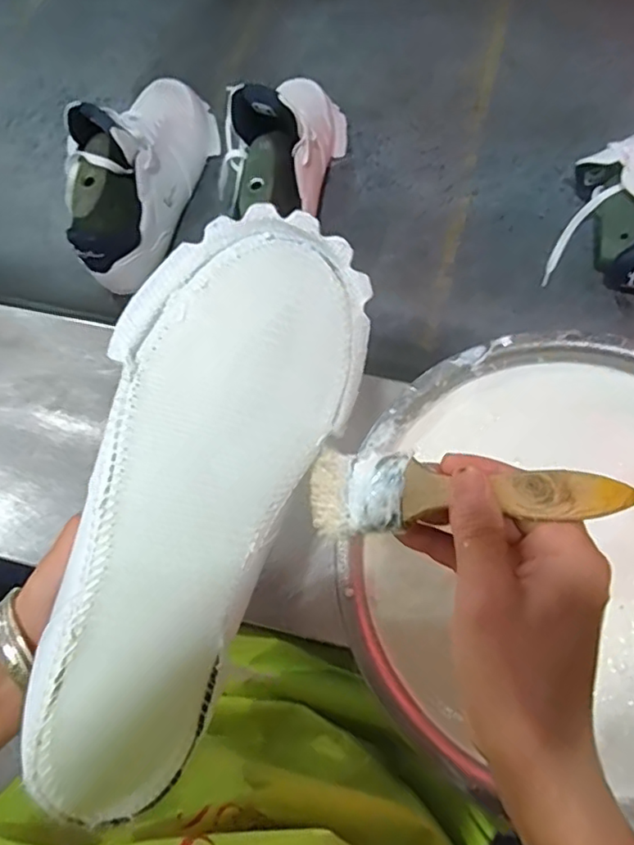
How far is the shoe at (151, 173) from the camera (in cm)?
63.2
